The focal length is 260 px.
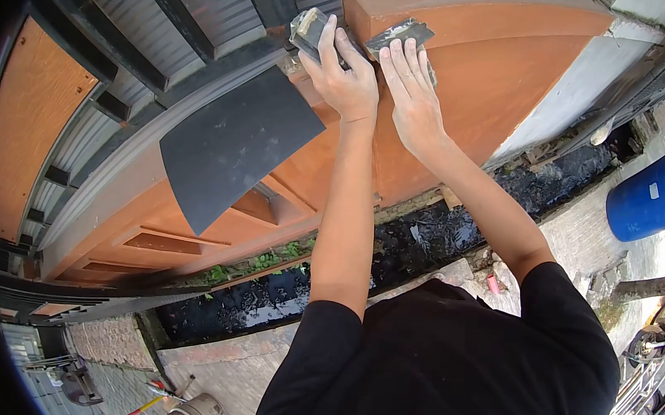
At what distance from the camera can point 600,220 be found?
105.9 cm

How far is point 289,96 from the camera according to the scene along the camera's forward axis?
1.256 feet

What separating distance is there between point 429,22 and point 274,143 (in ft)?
0.922

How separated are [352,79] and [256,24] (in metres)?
0.177

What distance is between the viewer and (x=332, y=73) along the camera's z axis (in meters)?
0.284

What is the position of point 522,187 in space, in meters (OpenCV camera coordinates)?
(1.473, -0.138, 1.600)

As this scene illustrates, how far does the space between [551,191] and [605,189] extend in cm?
50.9

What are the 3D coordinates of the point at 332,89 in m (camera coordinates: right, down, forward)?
(-0.003, -0.148, 0.299)

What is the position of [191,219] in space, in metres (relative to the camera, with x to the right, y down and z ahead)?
(-0.241, 0.023, 0.391)

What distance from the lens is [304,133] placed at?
371 millimetres

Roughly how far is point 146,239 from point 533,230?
1.081 m

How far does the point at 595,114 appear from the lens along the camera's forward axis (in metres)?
0.970

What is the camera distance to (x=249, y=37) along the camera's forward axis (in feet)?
0.970

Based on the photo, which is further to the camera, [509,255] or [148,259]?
[148,259]

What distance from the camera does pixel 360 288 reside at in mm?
331

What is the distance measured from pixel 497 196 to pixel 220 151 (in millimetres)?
442

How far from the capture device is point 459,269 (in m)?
1.344

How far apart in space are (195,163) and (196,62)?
0.168 m

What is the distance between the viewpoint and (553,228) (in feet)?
3.905
